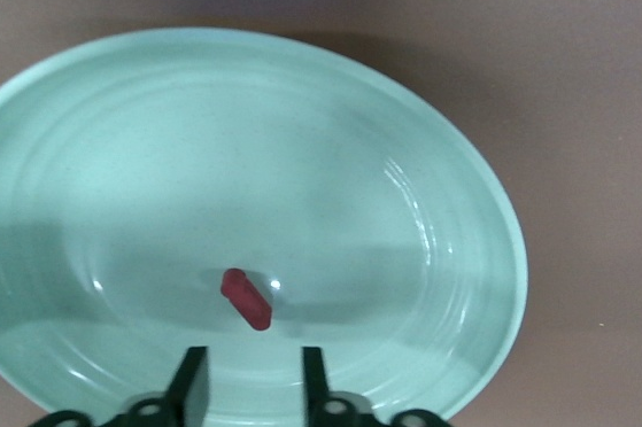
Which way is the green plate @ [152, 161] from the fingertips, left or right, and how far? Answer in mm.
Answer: 31 mm to the left
